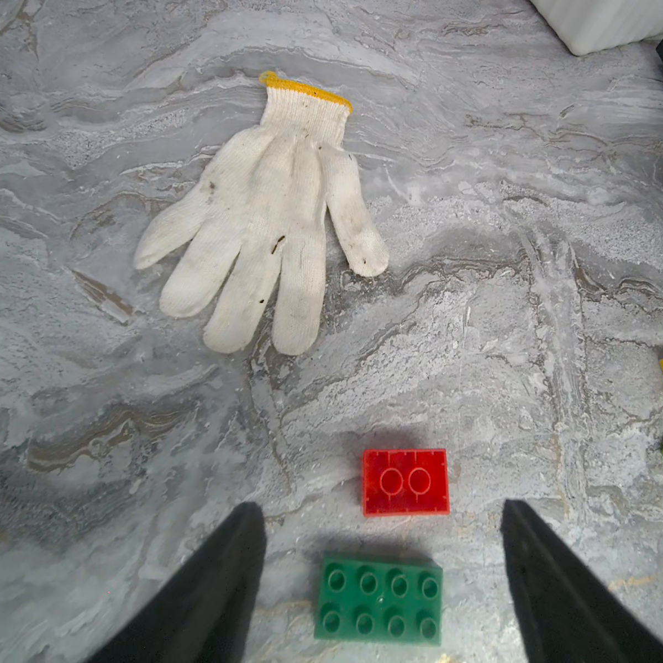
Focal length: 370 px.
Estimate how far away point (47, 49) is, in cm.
29.5
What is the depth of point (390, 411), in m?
0.239
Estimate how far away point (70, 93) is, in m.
0.285
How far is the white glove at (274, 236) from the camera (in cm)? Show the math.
True span ≈ 15.6 cm
Edge pixels: (204, 330), (341, 148)
Apparent span = sqrt((341 - 204)^2 + (330 - 148)^2) = 228 px
Depth = focal length * true span / apparent span = 370 * 15.6 / 228 = 25.3 cm
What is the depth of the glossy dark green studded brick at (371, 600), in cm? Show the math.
True span ≈ 6.3 cm
Edge pixels: (318, 597), (441, 604)
Apparent span = sqrt((441 - 318)^2 + (604 - 597)^2) = 123 px
Depth = focal length * true span / apparent span = 370 * 6.3 / 123 = 19.0 cm
